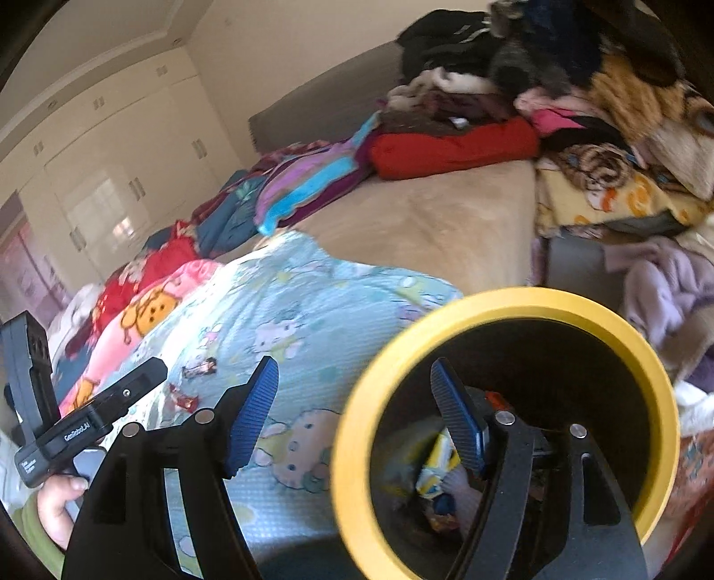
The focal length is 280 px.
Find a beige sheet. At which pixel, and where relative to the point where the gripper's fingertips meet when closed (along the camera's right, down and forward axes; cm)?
(446, 223), offset (16.1, -15.9, 32.5)

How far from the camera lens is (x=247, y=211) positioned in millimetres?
931

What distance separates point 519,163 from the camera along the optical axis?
0.605 m

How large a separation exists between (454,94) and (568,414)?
866 millimetres

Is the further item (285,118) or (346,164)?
(285,118)

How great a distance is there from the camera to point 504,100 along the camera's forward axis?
0.570 m

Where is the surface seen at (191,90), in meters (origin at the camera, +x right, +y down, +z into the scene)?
(-1.838, -2.275, 2.016)

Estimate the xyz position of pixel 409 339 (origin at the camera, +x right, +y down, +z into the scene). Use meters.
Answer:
(0.045, 0.038, 0.221)

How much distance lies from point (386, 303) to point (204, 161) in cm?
305.1

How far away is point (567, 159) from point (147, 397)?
1.075 m

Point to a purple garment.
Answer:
(661, 286)

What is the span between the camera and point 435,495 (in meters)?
0.279

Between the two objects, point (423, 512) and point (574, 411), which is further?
point (423, 512)

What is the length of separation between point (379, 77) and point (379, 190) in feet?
3.156

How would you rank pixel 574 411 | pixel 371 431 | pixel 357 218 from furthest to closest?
pixel 357 218 > pixel 574 411 > pixel 371 431

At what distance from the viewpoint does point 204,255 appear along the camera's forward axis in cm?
81.6

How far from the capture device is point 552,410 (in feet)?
0.778

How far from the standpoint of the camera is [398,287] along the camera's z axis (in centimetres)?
34.7

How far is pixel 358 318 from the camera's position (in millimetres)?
326
